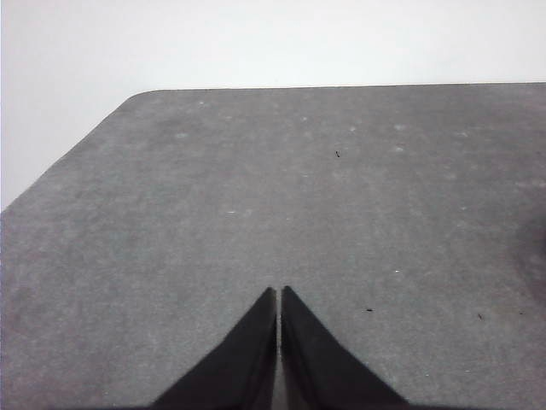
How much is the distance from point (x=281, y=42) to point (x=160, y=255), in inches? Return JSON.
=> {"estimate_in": 18.6}
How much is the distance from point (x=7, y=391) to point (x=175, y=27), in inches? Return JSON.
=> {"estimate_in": 23.0}
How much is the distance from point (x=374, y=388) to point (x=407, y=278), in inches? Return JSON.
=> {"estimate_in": 9.3}
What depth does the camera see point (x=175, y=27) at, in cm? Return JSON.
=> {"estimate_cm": 64.7}
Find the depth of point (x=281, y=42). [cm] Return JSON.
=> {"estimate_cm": 65.5}
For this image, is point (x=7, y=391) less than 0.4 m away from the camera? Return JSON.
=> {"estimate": true}
